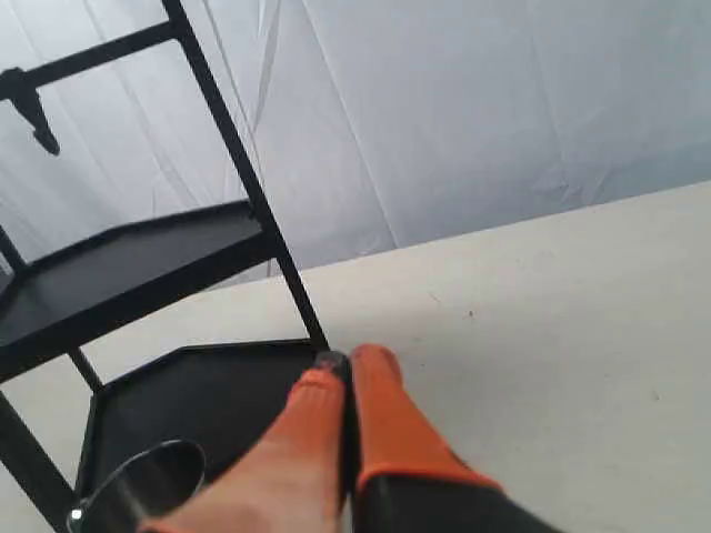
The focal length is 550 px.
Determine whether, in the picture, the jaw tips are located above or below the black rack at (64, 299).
below
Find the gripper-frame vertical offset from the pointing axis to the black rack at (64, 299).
down: 11.0 cm
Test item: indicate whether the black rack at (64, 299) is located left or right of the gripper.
left
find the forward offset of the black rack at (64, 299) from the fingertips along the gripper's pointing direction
27.1 cm
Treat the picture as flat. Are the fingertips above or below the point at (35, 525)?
above
